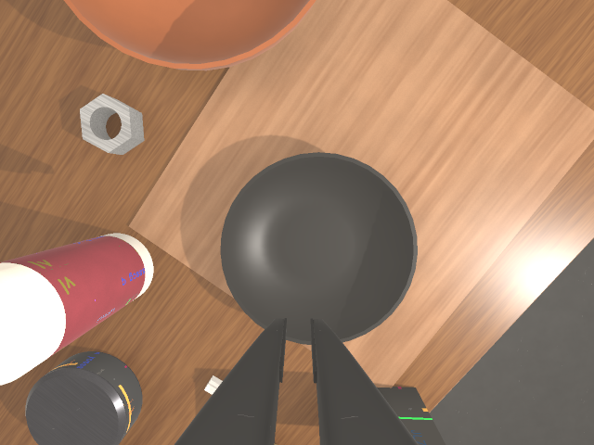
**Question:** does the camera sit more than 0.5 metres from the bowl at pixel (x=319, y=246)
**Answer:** No

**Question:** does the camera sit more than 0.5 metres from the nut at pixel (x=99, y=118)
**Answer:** No

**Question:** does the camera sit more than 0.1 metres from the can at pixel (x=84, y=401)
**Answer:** Yes

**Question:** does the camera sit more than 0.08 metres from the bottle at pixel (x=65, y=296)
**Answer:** Yes

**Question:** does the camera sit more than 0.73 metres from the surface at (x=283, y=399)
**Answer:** No

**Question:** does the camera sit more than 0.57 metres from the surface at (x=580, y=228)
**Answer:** No

